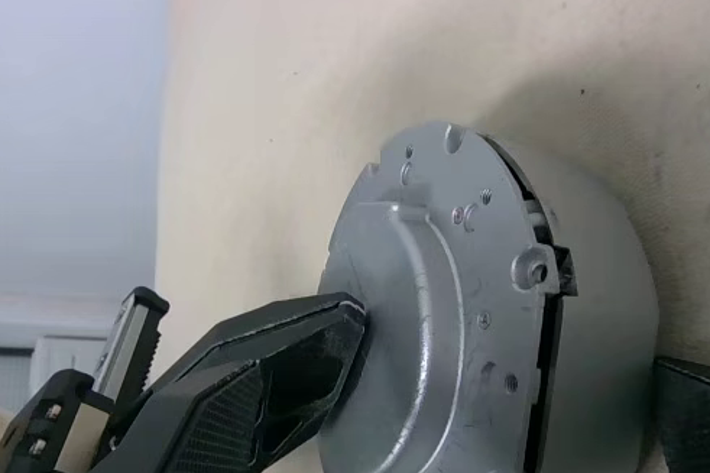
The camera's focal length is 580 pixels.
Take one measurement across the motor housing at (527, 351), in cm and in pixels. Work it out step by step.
True span ≈ 5.5 cm
Endpoints: (361, 350), (653, 353)
Span in the image = √((653 - 361)² + (353 - 350)²) = 292 px
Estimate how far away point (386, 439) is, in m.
0.108
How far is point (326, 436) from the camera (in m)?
0.136
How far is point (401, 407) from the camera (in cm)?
10.4
